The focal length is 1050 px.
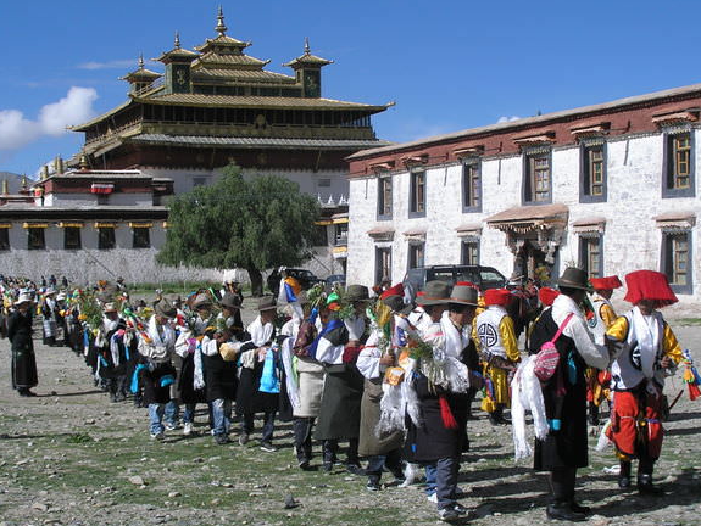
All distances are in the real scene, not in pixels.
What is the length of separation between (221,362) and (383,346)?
346 centimetres

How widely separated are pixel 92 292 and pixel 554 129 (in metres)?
18.0

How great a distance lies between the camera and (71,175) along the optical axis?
213 ft

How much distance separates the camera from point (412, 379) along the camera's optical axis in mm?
8437

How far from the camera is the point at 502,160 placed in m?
37.9

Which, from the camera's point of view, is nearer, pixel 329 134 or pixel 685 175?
pixel 685 175

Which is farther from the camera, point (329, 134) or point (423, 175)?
point (329, 134)

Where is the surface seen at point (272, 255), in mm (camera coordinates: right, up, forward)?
(-3837, 390, 51701)

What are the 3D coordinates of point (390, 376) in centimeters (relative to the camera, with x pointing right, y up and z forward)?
(33, -93, 856)

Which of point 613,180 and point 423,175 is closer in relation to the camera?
point 613,180

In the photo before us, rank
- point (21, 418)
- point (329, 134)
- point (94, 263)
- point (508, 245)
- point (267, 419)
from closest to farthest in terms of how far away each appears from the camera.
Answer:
1. point (267, 419)
2. point (21, 418)
3. point (508, 245)
4. point (94, 263)
5. point (329, 134)

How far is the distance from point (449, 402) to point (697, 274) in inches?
948

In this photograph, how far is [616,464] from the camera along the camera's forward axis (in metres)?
10.1

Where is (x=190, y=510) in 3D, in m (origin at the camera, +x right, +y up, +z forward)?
(-1.35, -2.10, 8.86)

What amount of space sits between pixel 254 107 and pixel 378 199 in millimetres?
30278

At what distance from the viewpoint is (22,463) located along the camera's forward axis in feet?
37.1

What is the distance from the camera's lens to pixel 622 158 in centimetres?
3317

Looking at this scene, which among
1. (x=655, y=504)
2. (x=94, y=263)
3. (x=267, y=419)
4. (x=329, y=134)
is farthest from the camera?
(x=329, y=134)

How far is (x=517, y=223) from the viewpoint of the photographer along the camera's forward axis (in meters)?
35.9

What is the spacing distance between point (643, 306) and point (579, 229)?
2642cm

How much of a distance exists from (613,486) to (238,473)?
3.65 m

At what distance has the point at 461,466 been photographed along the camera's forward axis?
1033 cm

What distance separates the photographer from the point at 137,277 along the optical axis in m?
62.0
